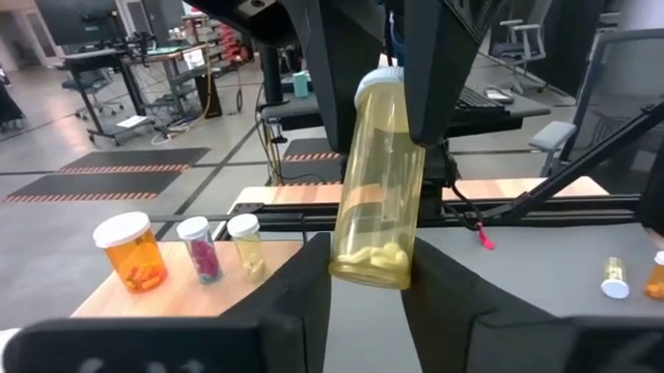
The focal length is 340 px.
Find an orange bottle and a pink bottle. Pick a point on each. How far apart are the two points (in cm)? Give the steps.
Orange bottle: at (132, 252), depth ≈ 29.8 cm
Pink bottle: at (197, 249), depth ≈ 30.2 cm
Gap in the image plane ≈ 5.8 cm
Depth gap = 30.2 - 29.8 = 0.4 cm
Total distance = sqrt(gap in the image plane^2 + depth gap^2) = sqrt(5.8^2 + 0.4^2) = 5.8 cm
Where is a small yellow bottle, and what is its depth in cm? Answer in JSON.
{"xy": [246, 244], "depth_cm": 29.8}
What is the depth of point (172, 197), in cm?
256.6
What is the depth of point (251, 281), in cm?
31.7
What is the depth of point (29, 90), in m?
4.618
